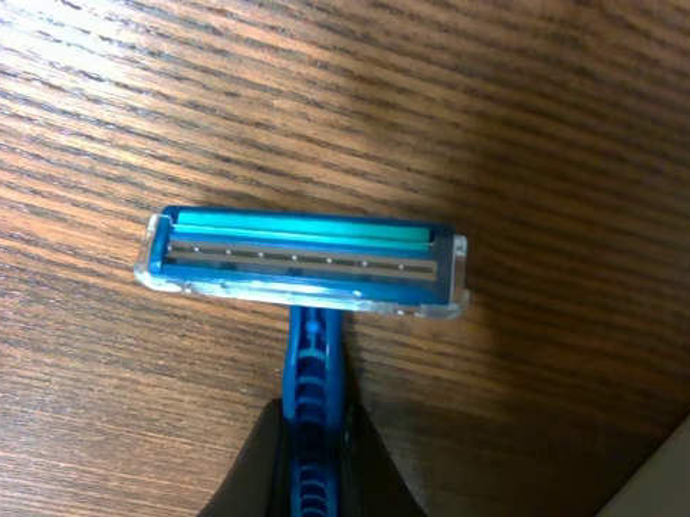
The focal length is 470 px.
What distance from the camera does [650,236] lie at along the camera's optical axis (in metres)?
0.08

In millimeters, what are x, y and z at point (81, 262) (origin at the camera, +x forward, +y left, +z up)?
(79, 46, -1)

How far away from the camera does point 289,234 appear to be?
0.07 metres

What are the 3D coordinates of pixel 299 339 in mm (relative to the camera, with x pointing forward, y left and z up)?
(82, 8, -14)

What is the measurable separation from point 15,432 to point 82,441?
1.4 cm

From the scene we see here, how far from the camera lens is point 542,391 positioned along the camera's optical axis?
0.10 m

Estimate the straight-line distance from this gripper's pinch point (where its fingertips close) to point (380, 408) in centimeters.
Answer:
1.4

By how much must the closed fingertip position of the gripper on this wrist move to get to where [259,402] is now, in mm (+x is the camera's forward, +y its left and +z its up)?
(1, 12, 4)

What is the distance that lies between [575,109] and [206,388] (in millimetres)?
82

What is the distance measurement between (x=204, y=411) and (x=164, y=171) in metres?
0.05

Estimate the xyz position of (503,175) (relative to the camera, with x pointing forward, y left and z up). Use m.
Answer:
(0.076, -0.025, 0.013)

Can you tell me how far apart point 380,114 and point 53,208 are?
0.181 ft

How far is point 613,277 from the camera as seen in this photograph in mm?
86

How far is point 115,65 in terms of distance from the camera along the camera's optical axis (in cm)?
6.5

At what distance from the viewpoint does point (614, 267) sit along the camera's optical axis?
85mm

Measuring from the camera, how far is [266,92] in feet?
0.23

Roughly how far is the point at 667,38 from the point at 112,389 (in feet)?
0.37

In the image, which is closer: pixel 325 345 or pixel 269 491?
pixel 269 491

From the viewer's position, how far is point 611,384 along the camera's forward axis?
0.10m

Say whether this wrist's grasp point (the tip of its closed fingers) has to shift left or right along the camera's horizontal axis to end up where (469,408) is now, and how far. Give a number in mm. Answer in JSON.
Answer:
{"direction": "right", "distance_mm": 32}

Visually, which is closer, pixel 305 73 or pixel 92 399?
pixel 305 73

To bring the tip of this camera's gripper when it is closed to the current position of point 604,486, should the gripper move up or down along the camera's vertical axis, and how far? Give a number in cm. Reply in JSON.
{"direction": "down", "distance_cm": 2.0}

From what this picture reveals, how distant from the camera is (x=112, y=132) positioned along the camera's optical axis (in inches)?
2.73

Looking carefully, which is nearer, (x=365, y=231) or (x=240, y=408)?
(x=365, y=231)

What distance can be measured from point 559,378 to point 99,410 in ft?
0.31
